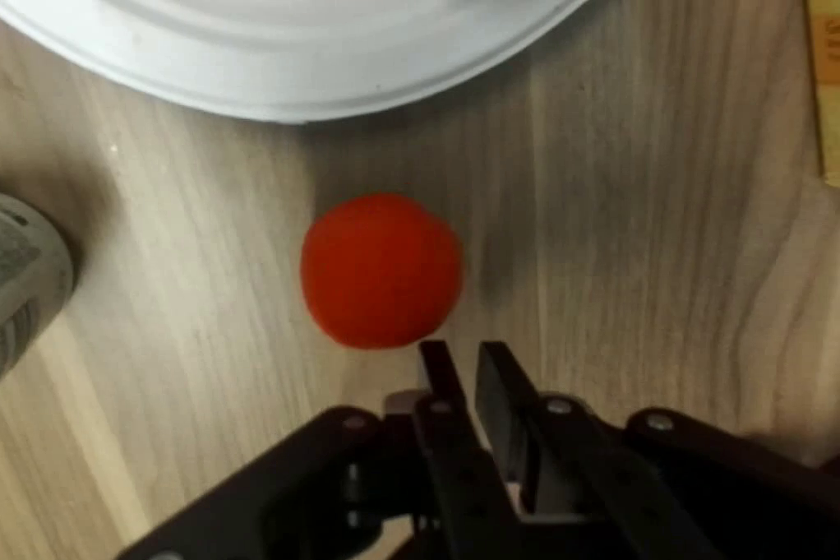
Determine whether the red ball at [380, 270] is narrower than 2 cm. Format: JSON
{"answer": false}
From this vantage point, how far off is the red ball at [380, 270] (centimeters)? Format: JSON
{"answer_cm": 15}
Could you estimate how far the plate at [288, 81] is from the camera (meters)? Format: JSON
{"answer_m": 0.15}
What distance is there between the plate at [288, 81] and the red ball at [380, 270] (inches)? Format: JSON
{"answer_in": 2}
